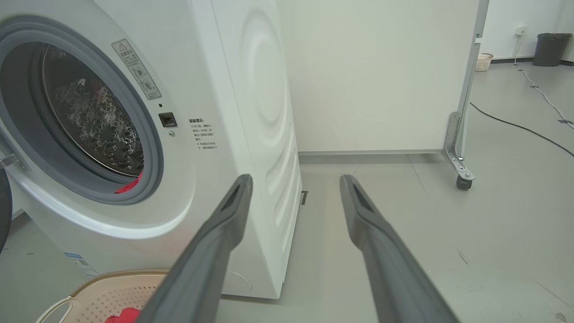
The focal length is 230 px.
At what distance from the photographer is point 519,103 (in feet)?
4.670

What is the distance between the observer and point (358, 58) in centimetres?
79.0

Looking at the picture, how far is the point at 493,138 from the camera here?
1.058 m

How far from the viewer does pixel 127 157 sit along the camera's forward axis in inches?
20.16

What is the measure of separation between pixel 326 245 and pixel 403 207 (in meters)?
0.307

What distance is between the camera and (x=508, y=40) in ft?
8.012

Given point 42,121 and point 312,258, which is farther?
point 312,258

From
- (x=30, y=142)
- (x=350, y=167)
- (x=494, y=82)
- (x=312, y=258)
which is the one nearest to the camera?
(x=30, y=142)

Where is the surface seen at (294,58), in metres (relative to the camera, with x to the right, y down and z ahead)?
(0.023, -0.366, 0.829)

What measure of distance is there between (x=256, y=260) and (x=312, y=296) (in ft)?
0.676

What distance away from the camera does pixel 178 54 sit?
10.65 inches

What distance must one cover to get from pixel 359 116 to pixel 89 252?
94.1 cm

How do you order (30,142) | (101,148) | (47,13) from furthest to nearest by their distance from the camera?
(101,148) > (30,142) > (47,13)

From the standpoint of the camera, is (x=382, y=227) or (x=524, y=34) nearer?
(x=382, y=227)

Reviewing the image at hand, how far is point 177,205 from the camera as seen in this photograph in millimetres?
400

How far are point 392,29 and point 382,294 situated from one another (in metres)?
0.864

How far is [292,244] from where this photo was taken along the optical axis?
0.675 meters

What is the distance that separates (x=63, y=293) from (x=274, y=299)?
631mm

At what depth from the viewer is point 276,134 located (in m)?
0.540

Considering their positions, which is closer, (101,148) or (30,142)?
(30,142)

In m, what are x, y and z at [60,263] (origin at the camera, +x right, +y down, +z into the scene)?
(-0.774, 0.345, 0.703)

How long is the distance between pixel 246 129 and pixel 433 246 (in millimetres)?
594

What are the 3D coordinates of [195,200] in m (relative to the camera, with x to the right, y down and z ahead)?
(-0.151, 0.065, 0.364)
